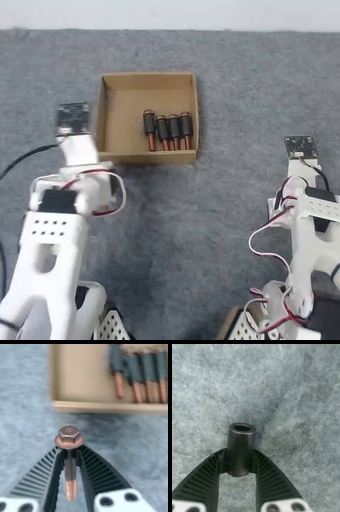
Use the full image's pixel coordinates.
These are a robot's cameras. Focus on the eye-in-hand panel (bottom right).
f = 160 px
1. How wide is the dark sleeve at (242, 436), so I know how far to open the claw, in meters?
0.017
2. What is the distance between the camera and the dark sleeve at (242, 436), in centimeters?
9.9
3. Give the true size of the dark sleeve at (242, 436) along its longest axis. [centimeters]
3.9
